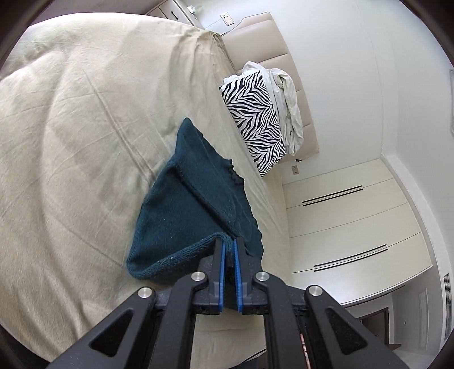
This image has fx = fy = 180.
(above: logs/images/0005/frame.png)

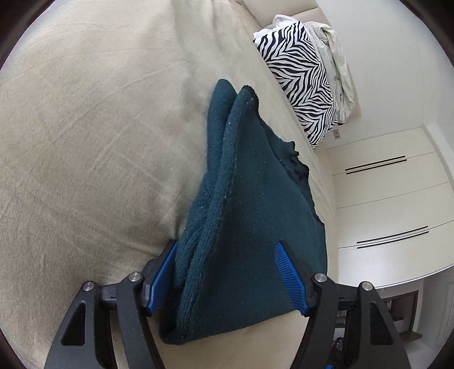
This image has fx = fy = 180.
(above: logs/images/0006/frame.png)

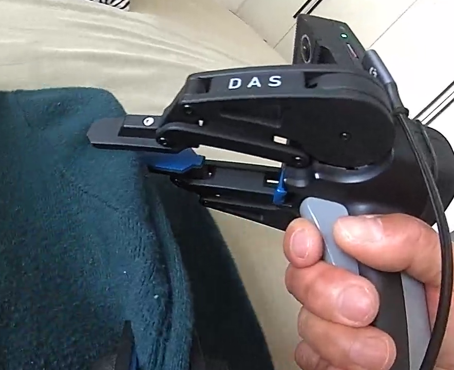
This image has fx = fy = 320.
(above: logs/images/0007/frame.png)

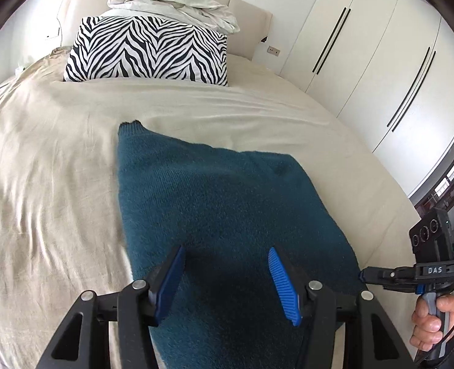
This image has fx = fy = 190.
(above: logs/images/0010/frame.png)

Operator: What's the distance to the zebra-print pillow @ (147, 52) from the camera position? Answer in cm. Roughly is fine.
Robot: The depth is 45 cm.
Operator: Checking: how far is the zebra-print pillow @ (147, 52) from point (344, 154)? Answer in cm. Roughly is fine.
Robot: It's about 71 cm.
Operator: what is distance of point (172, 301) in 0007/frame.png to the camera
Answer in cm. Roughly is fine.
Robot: The camera is 11 cm from point (172, 301) in 0007/frame.png.
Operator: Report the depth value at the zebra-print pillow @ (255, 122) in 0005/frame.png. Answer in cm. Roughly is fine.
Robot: Roughly 89 cm.
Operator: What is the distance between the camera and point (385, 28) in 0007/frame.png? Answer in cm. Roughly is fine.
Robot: Roughly 151 cm from the viewpoint.
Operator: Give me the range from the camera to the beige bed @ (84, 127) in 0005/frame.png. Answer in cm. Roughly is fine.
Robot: 15 cm from the camera.
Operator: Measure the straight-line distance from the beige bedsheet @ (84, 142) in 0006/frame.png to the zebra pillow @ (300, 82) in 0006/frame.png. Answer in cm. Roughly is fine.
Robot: About 76 cm.
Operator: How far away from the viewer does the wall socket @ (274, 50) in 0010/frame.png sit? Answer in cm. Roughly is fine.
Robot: It's roughly 178 cm from the lens.
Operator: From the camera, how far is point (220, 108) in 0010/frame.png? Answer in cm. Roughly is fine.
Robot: About 43 cm.
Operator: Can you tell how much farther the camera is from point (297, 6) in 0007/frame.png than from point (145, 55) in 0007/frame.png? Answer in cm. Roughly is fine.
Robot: Roughly 142 cm.
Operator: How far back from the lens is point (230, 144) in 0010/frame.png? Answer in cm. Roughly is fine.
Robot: Around 33 cm.
